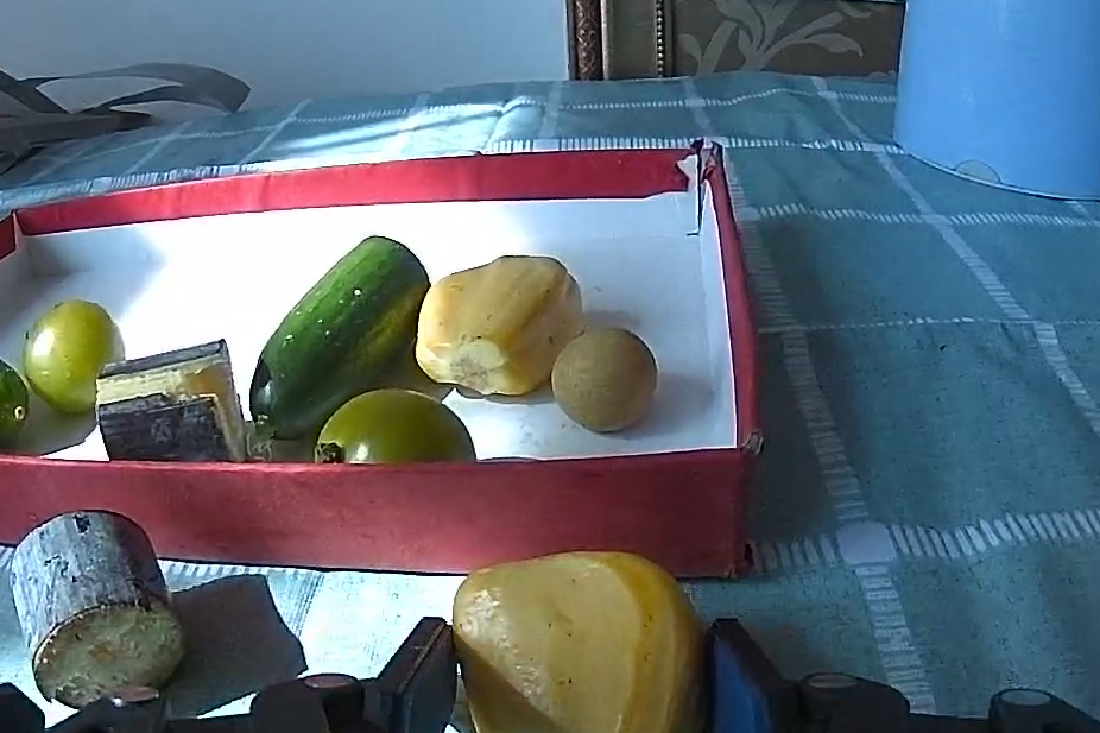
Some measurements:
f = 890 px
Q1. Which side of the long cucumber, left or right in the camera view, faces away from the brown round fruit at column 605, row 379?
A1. left

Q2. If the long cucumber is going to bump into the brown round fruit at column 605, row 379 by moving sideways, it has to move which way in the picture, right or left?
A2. right

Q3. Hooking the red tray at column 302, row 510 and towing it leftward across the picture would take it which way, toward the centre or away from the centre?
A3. away from the centre

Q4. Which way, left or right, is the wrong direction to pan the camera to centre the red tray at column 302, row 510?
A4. right

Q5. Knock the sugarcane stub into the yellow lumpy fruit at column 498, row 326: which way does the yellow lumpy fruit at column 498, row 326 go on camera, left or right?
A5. right

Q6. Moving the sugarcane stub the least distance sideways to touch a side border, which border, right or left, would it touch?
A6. left

